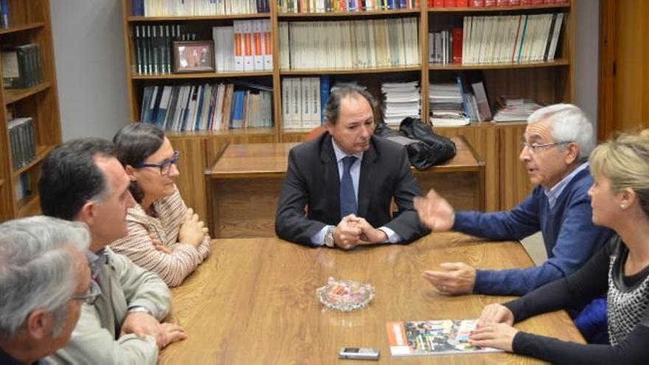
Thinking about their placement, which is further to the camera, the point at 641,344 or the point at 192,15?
the point at 192,15

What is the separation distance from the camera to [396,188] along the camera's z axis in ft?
11.1

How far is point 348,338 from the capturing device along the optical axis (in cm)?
219

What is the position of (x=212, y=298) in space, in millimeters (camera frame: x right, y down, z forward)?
(-324, 335, 2504)

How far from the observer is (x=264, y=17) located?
17.5 feet

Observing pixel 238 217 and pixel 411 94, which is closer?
pixel 238 217

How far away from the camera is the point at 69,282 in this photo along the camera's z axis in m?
1.56

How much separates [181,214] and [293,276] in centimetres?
55

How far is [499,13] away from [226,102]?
1.82 m

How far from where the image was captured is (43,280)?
59.7 inches

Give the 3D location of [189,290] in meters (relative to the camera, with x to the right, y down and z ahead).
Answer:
(-0.40, 0.32, 2.58)

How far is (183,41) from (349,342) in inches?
141

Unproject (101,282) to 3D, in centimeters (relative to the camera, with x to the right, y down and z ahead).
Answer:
(-57, 25, 221)

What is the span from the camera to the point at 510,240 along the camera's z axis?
3.00m

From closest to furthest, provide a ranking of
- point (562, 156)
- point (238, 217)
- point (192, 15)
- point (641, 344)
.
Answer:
point (641, 344) < point (562, 156) < point (238, 217) < point (192, 15)

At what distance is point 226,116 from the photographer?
18.1ft

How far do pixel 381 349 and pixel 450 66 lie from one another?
3469mm

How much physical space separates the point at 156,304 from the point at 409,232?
39.8 inches

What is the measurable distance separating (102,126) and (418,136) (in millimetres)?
2535

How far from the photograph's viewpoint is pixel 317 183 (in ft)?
11.1

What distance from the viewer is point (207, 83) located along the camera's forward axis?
5527 millimetres

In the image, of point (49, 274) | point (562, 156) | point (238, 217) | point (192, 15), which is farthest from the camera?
point (192, 15)

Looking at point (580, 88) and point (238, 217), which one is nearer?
point (238, 217)
